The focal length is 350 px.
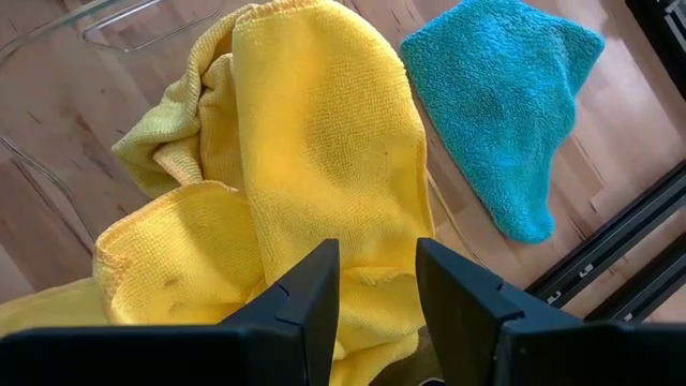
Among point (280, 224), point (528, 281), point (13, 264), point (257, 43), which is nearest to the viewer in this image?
point (257, 43)

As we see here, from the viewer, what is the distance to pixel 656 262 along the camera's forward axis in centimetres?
31.2

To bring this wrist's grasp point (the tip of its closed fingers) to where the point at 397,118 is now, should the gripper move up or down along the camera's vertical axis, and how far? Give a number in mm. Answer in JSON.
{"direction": "up", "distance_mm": 54}

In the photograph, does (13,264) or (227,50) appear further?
(13,264)

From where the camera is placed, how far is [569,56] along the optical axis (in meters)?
0.290

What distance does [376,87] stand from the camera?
0.160 meters

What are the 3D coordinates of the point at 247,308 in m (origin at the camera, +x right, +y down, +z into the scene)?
(-0.019, 0.021, 0.064)

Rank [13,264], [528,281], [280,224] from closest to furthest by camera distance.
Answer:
[280,224], [13,264], [528,281]

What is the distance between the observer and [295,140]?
0.167 meters

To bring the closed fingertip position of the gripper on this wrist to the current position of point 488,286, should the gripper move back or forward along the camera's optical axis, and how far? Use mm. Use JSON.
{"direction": "back", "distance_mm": 37}

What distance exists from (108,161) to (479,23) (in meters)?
0.299

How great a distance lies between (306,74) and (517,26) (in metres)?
0.212

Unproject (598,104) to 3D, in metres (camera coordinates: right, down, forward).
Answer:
(0.229, -0.083, 0.316)

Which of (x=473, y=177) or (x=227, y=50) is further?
(x=473, y=177)

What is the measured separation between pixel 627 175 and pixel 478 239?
0.161m

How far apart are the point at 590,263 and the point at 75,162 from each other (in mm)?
407

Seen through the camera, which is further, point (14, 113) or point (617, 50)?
point (617, 50)

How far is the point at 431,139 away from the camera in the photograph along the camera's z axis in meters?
0.288

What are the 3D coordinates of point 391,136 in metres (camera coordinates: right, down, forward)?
(0.020, -0.028, 0.166)

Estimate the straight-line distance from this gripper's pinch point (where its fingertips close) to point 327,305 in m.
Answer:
0.035

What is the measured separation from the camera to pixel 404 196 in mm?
176

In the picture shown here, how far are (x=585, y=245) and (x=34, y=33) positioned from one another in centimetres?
46.3

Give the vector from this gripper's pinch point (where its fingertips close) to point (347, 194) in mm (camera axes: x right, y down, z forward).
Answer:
(-11, -18, 65)

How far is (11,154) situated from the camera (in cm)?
23.9

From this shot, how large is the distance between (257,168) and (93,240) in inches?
6.64

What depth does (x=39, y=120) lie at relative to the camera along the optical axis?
0.243 m

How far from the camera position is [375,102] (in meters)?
0.162
